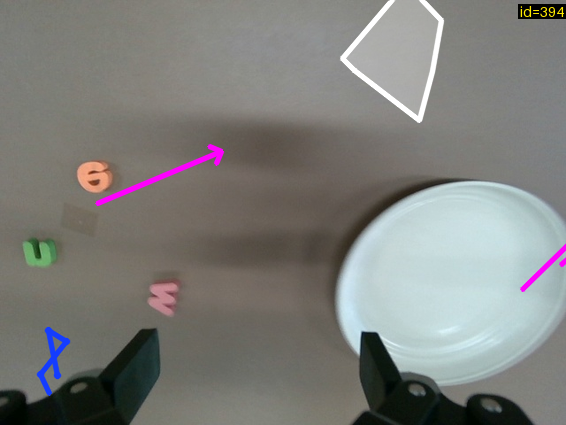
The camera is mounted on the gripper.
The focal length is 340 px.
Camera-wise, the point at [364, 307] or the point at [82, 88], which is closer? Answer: point at [82, 88]
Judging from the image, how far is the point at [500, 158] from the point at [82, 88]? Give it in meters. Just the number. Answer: 0.333
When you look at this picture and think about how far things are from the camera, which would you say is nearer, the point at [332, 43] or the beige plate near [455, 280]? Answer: point at [332, 43]
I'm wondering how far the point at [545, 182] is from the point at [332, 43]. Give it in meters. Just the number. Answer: 0.208
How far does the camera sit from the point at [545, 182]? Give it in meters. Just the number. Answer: 0.280
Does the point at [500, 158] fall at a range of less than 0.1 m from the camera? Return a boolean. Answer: False
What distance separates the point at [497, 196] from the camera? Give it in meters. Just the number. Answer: 0.270
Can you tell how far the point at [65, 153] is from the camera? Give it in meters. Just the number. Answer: 0.275
